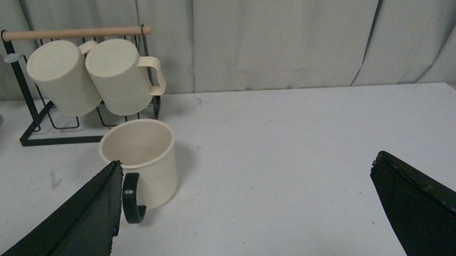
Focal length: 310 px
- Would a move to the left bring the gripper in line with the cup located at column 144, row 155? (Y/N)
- Y
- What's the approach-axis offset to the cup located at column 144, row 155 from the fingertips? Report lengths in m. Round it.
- around 0.27 m
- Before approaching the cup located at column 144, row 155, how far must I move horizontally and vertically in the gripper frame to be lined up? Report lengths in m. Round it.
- left by 0.11 m, down by 0.23 m
